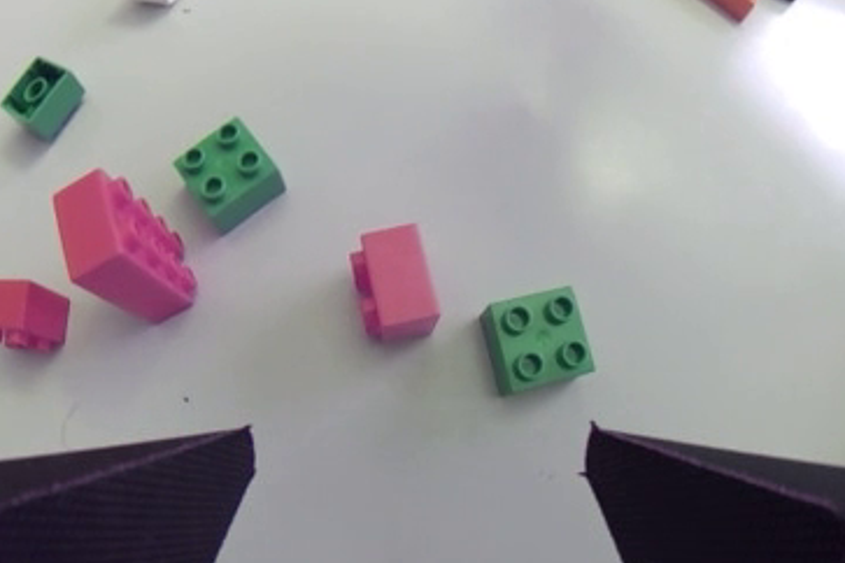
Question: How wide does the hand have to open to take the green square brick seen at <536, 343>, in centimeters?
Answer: 3.3 cm

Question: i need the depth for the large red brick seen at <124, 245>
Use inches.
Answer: 5.3 in

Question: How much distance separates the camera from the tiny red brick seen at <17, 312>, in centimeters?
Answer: 15.5 cm

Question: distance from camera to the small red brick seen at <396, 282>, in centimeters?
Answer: 16.4 cm

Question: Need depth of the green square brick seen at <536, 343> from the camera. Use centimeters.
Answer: 17.4 cm

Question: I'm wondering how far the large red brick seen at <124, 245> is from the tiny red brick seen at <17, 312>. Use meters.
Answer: 0.070 m

